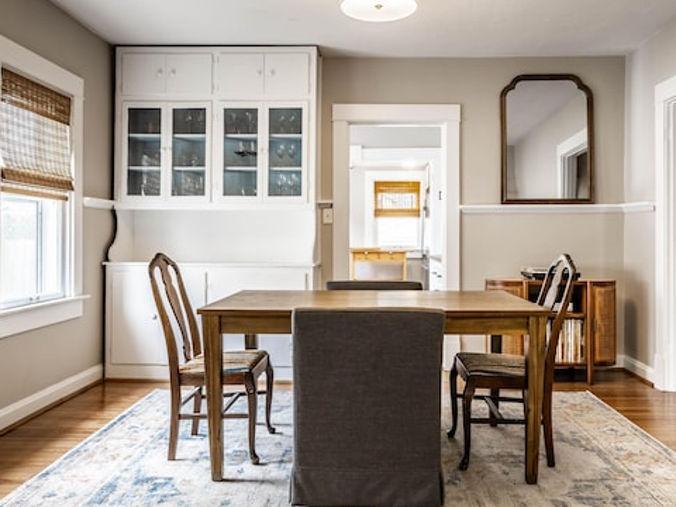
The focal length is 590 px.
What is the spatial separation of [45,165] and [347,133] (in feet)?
6.92

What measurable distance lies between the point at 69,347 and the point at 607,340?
359 cm

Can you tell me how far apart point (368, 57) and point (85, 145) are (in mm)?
2135

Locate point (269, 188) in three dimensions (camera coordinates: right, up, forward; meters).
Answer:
(-0.49, 0.48, 4.34)

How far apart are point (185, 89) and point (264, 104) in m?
0.59

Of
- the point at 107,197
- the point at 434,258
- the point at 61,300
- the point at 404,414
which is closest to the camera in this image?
the point at 404,414

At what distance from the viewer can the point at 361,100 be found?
15.1ft

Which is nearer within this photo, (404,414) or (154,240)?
(404,414)

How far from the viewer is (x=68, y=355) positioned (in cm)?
386

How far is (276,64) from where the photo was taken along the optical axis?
4298mm

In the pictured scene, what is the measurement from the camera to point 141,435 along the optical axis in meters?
3.04

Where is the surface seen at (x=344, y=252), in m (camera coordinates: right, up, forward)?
(0.05, 0.01, 4.61)

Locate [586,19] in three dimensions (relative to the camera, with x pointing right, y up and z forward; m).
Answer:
(1.58, 1.49, 3.67)

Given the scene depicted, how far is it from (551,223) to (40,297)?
3.58 meters

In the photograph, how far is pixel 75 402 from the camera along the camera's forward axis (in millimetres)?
3735

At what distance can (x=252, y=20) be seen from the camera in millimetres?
3816

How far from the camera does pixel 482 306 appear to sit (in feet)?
8.22

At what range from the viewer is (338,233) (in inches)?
181

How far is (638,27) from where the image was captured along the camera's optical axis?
3.80 metres

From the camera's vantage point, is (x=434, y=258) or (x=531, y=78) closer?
(x=531, y=78)

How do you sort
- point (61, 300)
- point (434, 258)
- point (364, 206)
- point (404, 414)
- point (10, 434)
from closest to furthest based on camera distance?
point (404, 414) < point (10, 434) < point (61, 300) < point (434, 258) < point (364, 206)

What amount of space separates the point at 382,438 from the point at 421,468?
0.19 meters

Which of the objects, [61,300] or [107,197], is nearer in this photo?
[61,300]
